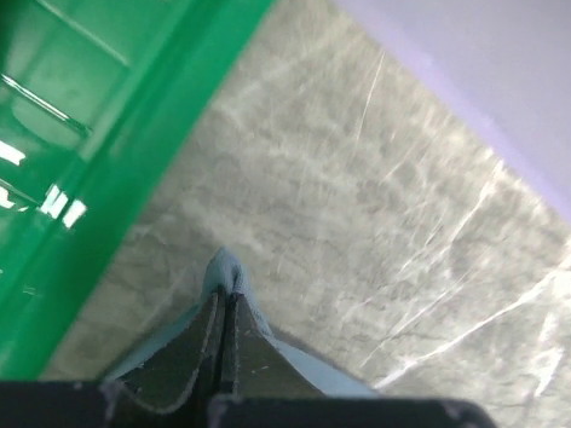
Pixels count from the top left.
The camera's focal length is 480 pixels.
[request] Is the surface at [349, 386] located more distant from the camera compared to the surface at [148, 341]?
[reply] Yes
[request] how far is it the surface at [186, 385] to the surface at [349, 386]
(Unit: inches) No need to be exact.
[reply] 6in
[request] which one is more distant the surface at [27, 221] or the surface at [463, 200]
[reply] The surface at [463, 200], by depth.
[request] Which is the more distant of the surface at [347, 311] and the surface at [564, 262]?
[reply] The surface at [564, 262] is further away.
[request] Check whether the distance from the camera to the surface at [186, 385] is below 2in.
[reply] No
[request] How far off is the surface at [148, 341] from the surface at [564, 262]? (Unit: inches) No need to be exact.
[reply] My estimate is 9in.
